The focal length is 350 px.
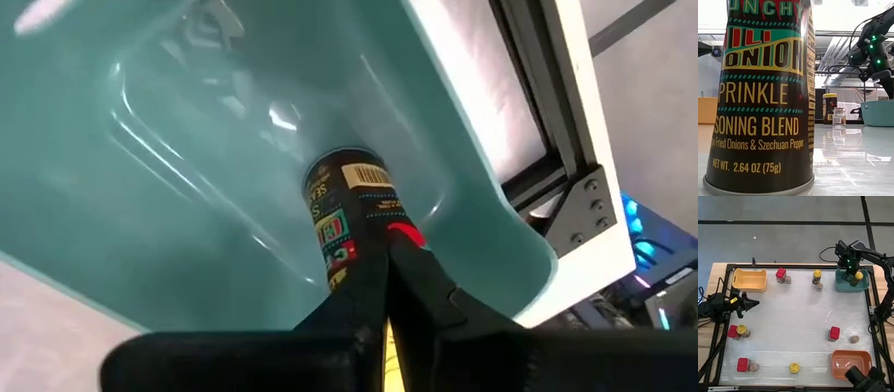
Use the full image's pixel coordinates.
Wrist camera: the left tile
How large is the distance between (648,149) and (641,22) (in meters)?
0.569

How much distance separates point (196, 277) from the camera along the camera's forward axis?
0.549 feet

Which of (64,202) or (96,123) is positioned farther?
(96,123)

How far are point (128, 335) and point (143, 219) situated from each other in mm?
137

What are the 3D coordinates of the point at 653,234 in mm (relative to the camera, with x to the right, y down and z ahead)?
(993, 126, 1157)

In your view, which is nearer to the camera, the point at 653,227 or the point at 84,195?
the point at 84,195

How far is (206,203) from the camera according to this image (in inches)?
7.48

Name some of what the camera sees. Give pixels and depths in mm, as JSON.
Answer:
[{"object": "yellow-lidded spice jar", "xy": [348, 217], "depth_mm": 137}]

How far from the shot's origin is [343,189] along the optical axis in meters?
0.153

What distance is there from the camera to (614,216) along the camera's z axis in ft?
0.812

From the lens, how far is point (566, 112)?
19.9cm

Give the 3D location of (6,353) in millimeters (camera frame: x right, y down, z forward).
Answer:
(-224, 101, 227)

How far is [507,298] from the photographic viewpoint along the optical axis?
0.586 feet

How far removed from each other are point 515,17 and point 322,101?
102 millimetres

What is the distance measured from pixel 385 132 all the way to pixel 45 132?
0.475ft

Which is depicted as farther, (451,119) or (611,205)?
(611,205)

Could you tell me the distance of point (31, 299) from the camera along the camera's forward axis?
209mm

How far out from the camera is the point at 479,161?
0.532ft
